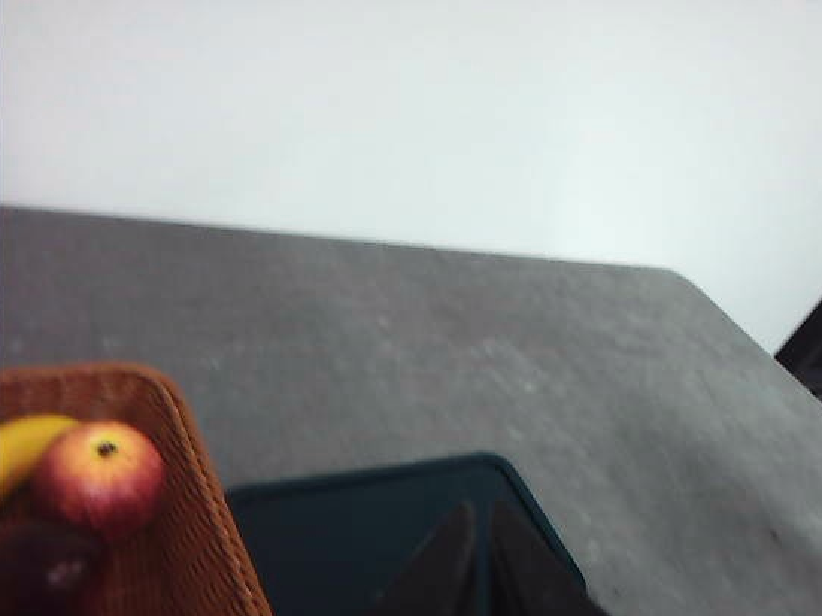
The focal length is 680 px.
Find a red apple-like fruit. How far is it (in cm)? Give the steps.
Position in the image: (99, 476)
Opposite edges: (80, 525), (125, 424)
Size in pixels = sqrt((125 - 80)^2 + (525 - 424)^2) = 111 px
Physical size ≈ 6.2 cm
Distance from the camera = focal length * physical size / size in pixels = 680 * 6.2 / 111 = 38.0 cm
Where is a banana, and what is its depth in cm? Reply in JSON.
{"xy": [21, 439], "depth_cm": 40.5}
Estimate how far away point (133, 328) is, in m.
0.585
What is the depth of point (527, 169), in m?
0.909
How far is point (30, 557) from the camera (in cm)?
33.9
